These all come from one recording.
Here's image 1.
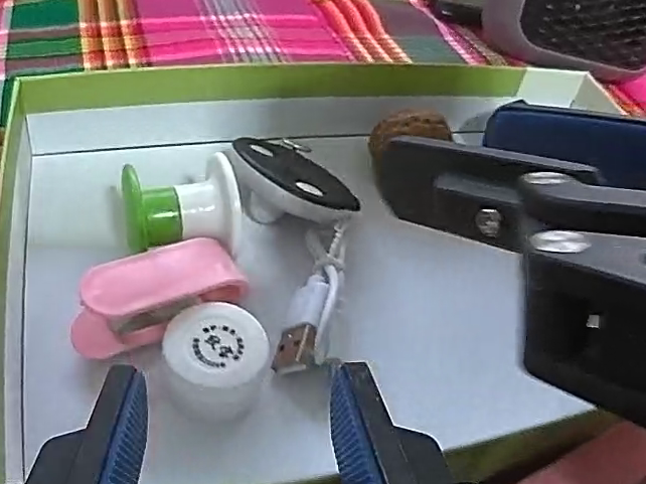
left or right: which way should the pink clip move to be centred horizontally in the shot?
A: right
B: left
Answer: A
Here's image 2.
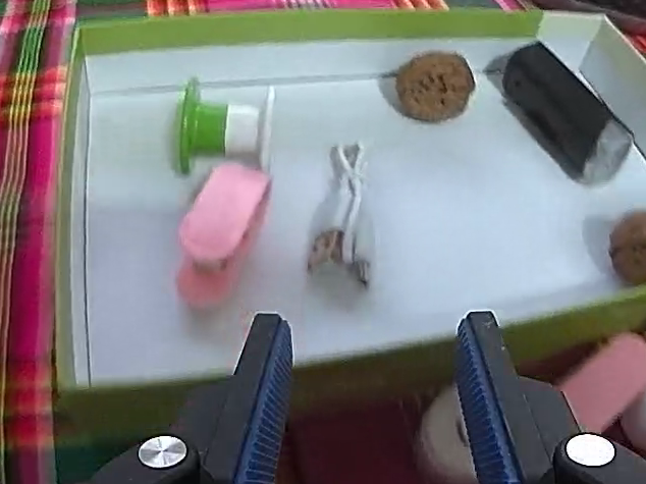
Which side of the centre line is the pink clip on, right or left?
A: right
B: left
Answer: B
